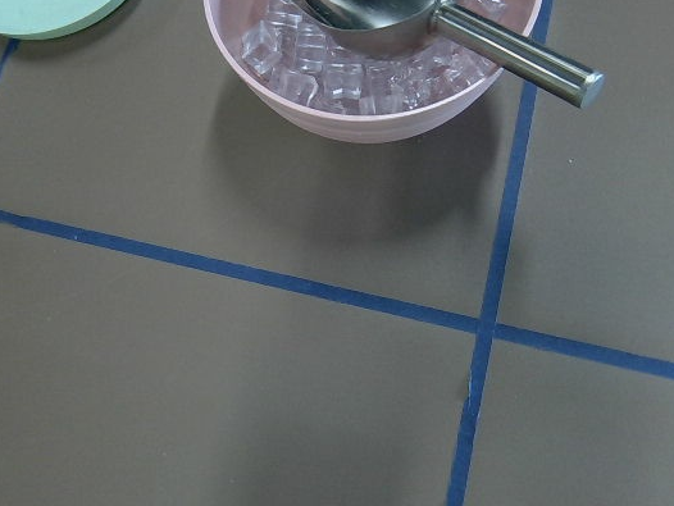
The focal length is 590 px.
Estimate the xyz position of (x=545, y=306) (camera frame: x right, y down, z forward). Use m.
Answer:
(0.132, 0.034, 0.381)

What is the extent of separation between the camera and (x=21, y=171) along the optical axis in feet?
1.422

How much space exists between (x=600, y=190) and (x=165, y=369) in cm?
31.1

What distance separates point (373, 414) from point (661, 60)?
0.317 metres

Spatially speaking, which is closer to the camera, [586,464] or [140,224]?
[586,464]

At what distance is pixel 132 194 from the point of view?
42.2 cm

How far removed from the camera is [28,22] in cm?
46.1

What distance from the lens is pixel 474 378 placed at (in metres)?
0.373

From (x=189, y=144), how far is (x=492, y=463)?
296mm

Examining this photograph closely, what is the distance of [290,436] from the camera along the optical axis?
372mm

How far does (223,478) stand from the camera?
368mm

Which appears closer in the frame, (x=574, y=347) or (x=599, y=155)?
(x=574, y=347)

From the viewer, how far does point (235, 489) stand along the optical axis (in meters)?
0.366

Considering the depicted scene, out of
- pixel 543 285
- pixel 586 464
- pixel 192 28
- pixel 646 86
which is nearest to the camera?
pixel 586 464

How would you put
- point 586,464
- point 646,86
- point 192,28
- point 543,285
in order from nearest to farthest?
point 586,464
point 543,285
point 646,86
point 192,28

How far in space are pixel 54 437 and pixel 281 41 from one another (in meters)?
0.297

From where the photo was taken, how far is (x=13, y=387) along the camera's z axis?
15.40 inches

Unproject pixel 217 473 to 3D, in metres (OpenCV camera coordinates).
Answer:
(-0.074, 0.137, 0.369)

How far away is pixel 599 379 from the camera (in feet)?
1.206

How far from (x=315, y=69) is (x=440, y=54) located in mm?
79

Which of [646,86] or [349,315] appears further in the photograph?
[646,86]

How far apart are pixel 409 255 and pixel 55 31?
321 mm

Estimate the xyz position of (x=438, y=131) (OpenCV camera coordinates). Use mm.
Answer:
(72, -86, 417)
